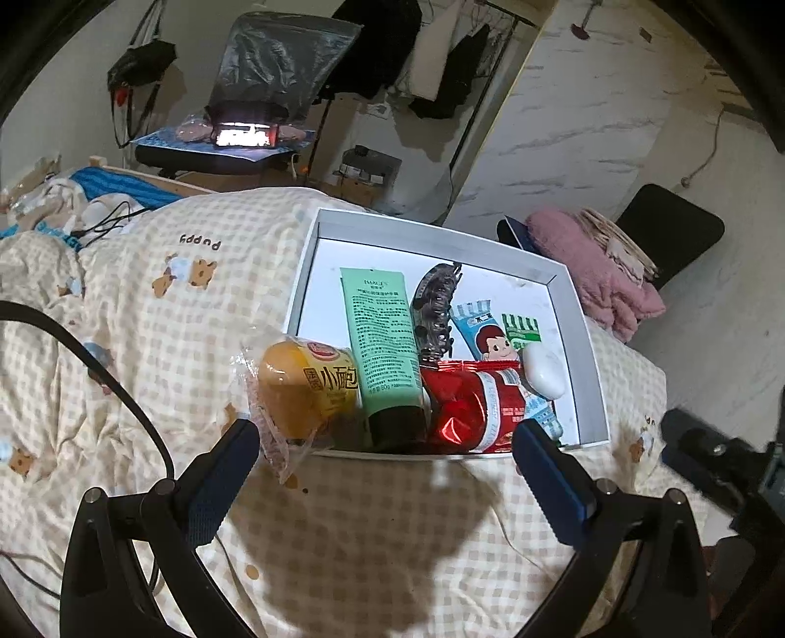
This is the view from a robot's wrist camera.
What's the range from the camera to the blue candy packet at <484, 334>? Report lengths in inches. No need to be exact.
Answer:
Looks like 10 in.
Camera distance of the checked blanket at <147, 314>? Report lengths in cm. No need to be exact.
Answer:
Approximately 22 cm.
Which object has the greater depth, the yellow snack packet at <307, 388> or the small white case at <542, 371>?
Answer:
The farther one is the small white case.
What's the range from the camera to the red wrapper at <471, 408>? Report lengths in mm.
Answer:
The depth is 176 mm.
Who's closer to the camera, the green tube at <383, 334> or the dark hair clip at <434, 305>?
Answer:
The green tube is closer.
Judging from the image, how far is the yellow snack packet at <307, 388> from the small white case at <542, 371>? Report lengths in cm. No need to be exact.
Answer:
roughly 17 cm
